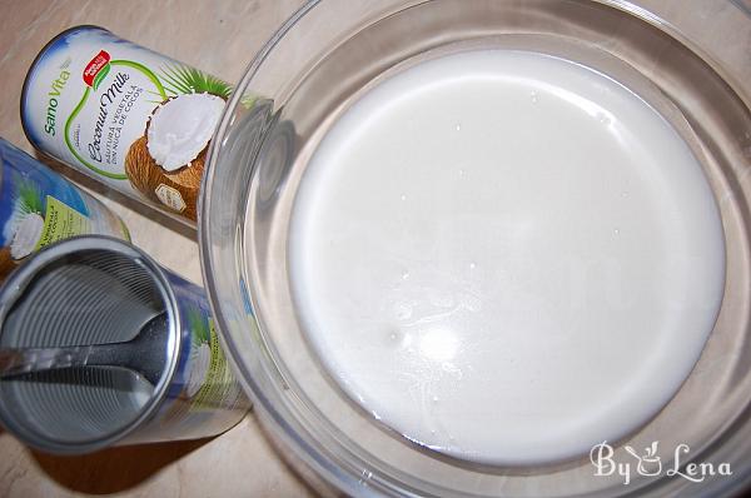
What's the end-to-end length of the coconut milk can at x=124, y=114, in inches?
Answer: That's around 4.2 in.
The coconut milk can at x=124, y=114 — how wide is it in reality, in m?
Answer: Around 0.075 m across.
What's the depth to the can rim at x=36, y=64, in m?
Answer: Somewhere near 0.581 m.
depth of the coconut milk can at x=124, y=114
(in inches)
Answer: That's 22.3 in.
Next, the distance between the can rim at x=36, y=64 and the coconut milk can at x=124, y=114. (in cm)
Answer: It's about 6.0 cm.
